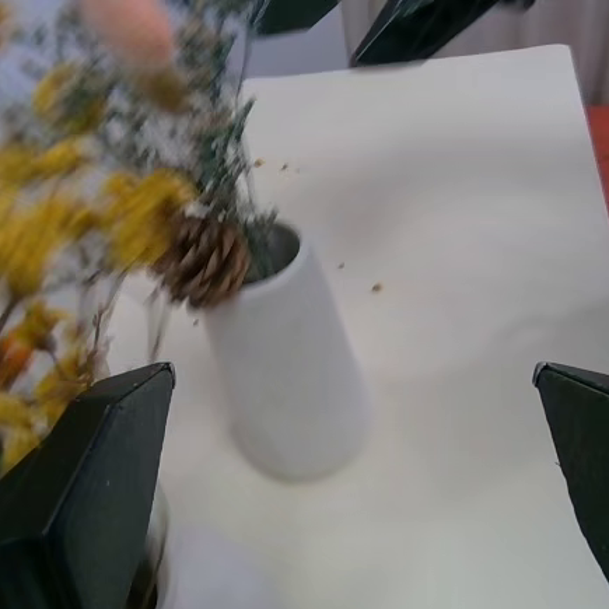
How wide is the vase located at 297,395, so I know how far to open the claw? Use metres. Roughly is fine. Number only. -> 0.07
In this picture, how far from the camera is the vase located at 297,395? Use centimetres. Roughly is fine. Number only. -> 27
